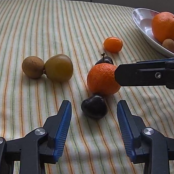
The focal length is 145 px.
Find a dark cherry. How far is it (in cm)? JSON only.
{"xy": [93, 106], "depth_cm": 13.1}
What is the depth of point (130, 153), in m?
0.071
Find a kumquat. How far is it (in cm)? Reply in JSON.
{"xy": [112, 45], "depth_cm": 21.5}
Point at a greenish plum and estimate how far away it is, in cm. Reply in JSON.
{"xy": [59, 68], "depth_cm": 15.0}
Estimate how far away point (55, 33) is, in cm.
22.6
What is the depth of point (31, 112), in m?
0.129
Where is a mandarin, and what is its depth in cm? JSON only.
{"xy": [103, 78], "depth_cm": 14.2}
